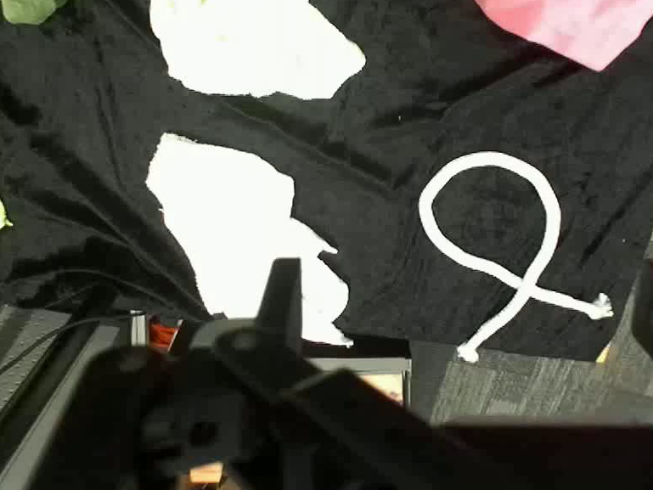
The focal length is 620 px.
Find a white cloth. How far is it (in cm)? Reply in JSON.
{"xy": [224, 194], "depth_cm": 64.7}
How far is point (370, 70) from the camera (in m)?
0.621
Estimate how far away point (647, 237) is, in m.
0.686
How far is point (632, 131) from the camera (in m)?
0.639
